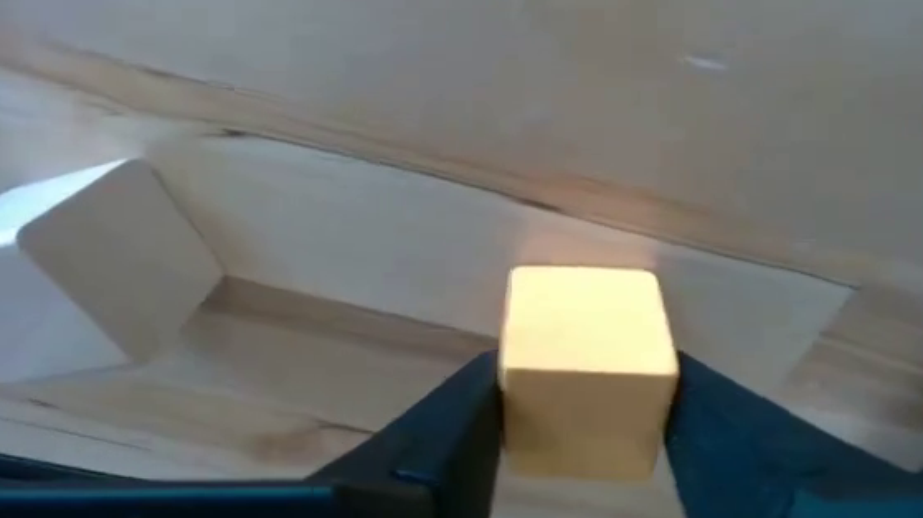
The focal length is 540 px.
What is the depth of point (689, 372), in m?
0.09
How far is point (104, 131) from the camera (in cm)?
10.0
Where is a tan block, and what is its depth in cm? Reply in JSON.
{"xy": [123, 279], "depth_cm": 9.3}
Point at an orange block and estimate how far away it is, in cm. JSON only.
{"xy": [585, 370], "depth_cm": 8.8}
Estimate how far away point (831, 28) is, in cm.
8.2
